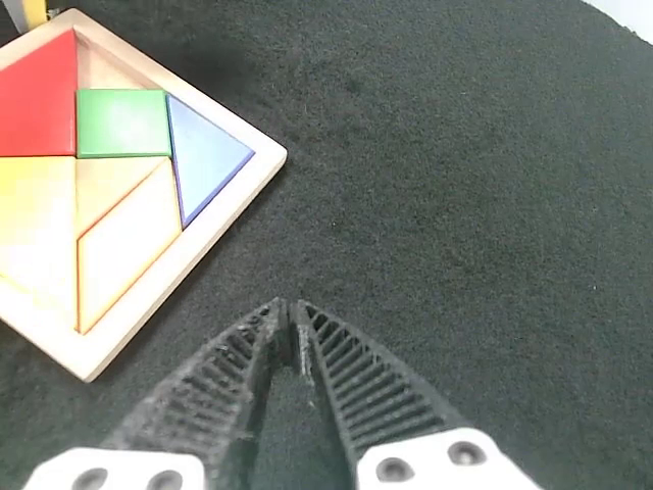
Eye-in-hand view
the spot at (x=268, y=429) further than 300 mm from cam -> No.
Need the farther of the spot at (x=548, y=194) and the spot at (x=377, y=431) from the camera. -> The spot at (x=548, y=194).
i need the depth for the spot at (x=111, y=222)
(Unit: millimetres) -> Approx. 177 mm.
